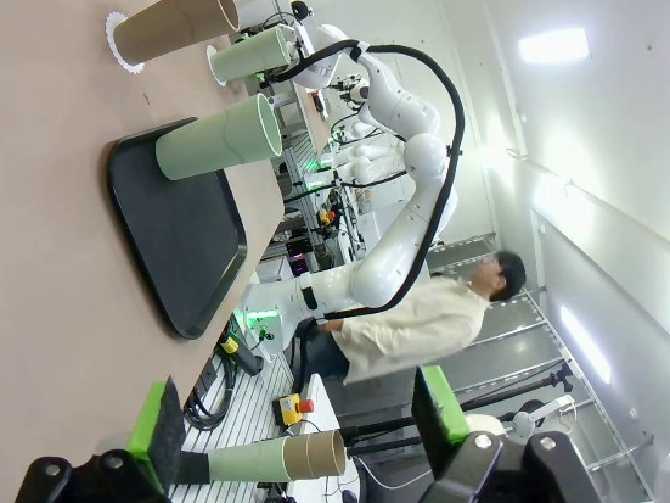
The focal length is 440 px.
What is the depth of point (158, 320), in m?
0.49
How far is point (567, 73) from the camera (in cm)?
277.7
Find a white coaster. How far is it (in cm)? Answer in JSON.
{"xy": [116, 18], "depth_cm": 53.3}
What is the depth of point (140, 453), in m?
0.10
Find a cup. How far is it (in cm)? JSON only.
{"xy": [235, 137], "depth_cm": 53.6}
